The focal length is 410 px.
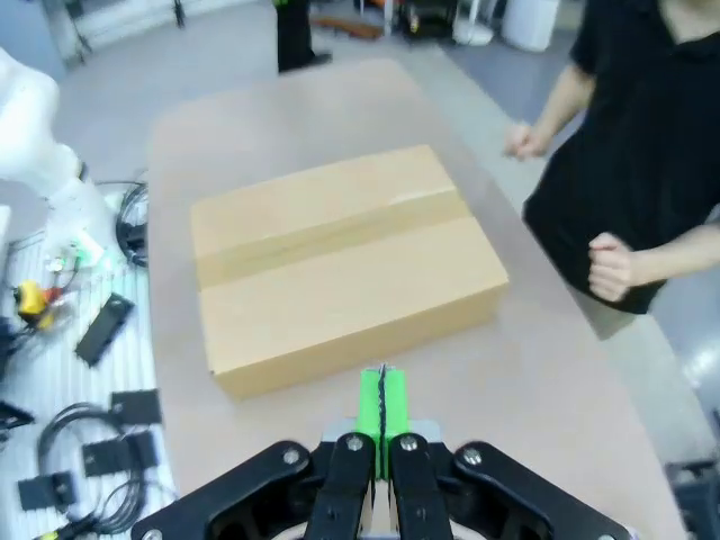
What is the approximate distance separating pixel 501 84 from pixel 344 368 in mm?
2596

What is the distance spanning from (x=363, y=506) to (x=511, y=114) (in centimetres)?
259.1

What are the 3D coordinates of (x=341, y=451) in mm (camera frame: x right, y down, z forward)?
(-5, 44, 99)

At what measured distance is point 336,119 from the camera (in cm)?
76.0

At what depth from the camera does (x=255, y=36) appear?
2.79 meters

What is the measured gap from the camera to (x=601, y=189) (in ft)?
1.93

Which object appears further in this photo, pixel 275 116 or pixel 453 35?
pixel 453 35

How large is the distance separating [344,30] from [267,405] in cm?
307.3

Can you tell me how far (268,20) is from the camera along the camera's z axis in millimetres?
2958

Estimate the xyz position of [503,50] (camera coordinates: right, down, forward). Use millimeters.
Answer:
(1125, -1827, 2733)

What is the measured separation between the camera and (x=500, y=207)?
0.64 meters

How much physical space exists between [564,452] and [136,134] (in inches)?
103.73

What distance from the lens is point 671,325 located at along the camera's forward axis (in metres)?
1.50

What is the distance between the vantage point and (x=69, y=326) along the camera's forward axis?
686 mm

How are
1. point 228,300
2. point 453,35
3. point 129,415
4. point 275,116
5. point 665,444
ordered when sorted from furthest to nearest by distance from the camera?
point 453,35, point 665,444, point 275,116, point 129,415, point 228,300

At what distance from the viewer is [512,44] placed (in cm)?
275.3

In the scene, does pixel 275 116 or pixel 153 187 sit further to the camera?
pixel 275 116

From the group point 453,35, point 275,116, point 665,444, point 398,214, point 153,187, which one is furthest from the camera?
point 453,35

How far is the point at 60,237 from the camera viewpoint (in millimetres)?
682

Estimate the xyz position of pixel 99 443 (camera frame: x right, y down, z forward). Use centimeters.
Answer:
(-45.0, 28.0, 55.9)

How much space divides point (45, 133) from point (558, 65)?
11.018ft

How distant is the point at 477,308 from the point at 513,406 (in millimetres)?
136

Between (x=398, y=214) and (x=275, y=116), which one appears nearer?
(x=398, y=214)
